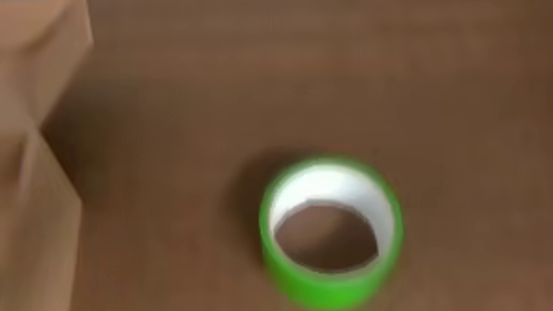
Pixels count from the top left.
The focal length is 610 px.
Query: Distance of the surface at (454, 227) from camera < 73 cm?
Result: yes
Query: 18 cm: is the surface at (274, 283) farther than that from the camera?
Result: yes
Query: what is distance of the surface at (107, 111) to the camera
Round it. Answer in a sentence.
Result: Seen from the camera, the surface at (107, 111) lies at a depth of 49 cm.
